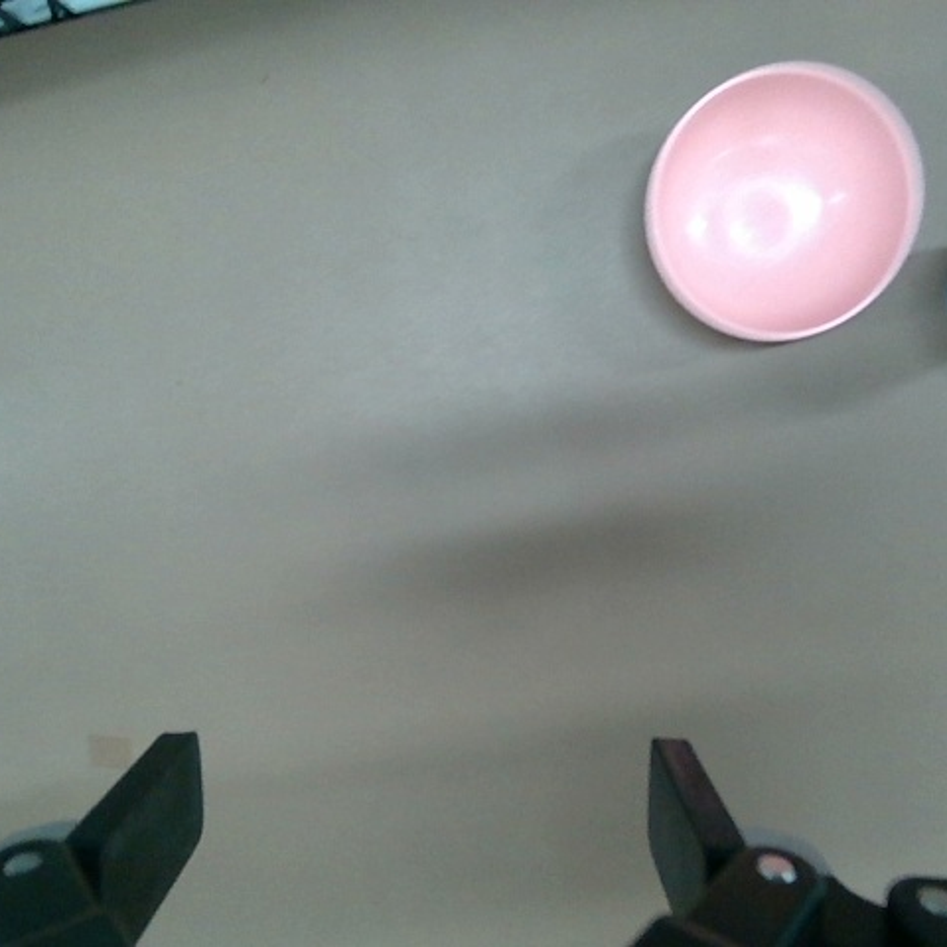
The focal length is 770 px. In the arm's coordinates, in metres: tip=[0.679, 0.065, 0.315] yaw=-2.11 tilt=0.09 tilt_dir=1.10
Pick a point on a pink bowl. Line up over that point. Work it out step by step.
Pink bowl: at (786, 186)
Where the gripper would land: (503, 510)
Error right in the image ~ 0.160 m
Error up in the image ~ 0.186 m
Image right, in the arm's axes = (cos(yaw), sin(yaw)) = (cos(-2.11), sin(-2.11)) = (-0.513, -0.858)
Image up, in the arm's axes = (-sin(yaw), cos(yaw)) = (0.858, -0.513)
Move = error right * image right + error up * image up = 0.160 * (-0.513, -0.858) + 0.186 * (0.858, -0.513) = (0.078, -0.233) m
Goal = tip + move = (0.679, 0.065) + (0.078, -0.233) = (0.757, -0.168) m
Distance to move = sqrt(0.078**2 + (-0.233)**2) = 0.246 m
Lined up to begin with (within 0.02 m)? 0.246 >= 0.02, so no
